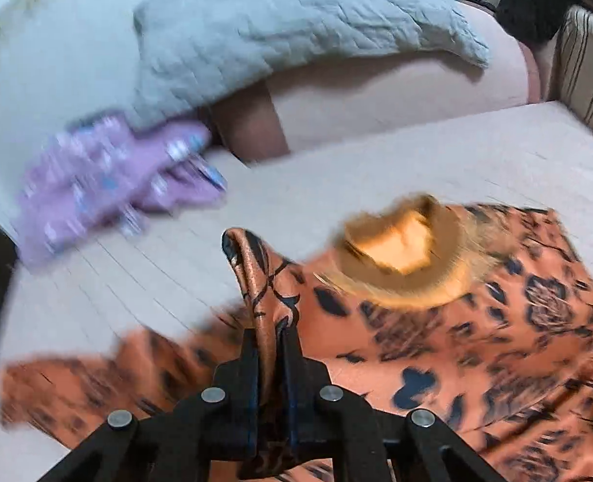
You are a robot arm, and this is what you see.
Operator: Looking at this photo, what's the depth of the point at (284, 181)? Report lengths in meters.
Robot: About 0.449 meters from the camera.
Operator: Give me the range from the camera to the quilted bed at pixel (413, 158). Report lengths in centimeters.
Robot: The depth is 43.7 centimeters.
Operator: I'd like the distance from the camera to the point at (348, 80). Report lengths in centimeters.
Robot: It's roughly 48.9 centimeters from the lens.
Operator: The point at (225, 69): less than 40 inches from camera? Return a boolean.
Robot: True
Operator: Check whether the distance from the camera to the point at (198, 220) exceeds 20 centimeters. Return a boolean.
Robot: True
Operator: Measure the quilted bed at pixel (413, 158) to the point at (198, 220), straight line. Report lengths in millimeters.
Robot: It comes to 344 millimeters.
